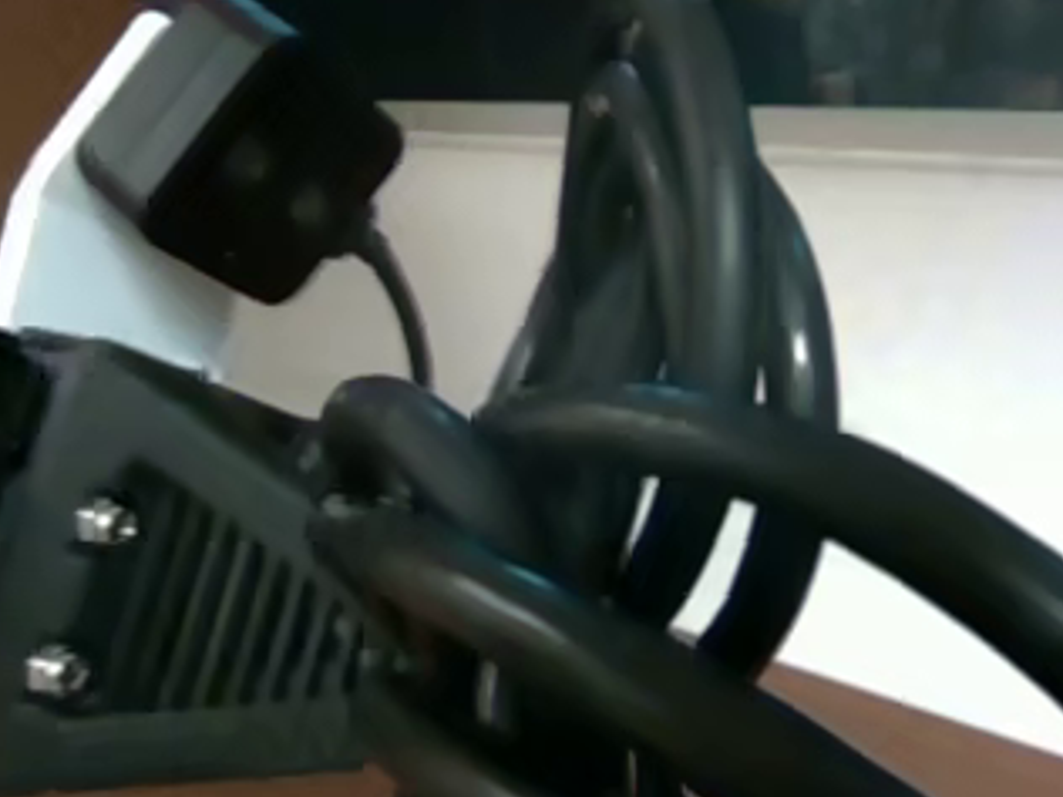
Would a ruler show the plug as wider than 100 millimetres? -> no
What is the distance between the camera and the plug in millimetres? -> 183 millimetres
